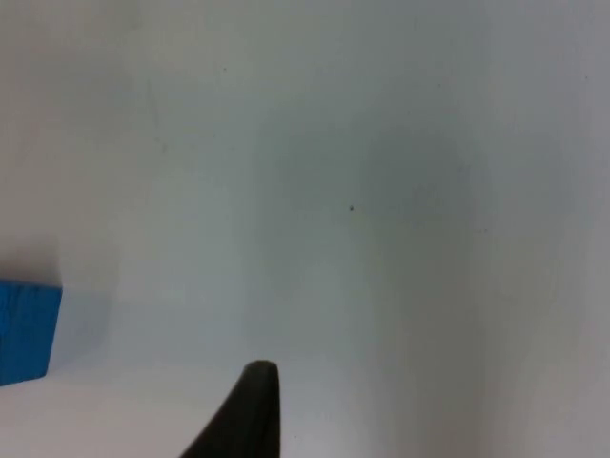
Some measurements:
1. distance from camera to the point at (295, 359)? Answer in meters.
About 0.320 meters.
2. distance from camera to the point at (260, 31)? Answer in meters.
About 0.351 meters.
3. distance from camera to the point at (396, 403)? Answer in meters.
About 0.314 meters.
4. distance from camera to the point at (30, 42)? Answer in meters.
About 0.356 meters.
5. distance from camera to the point at (303, 411)? Answer in meters.
About 0.315 meters.
6. distance from camera to the point at (418, 343)? Answer in meters.
About 0.318 meters.
7. What's the range from the camera to the point at (212, 70)? Answer in meters.
About 0.348 meters.
8. Say how far the point at (418, 343) is from the point at (260, 31). Answer in meters.
About 0.205 meters.
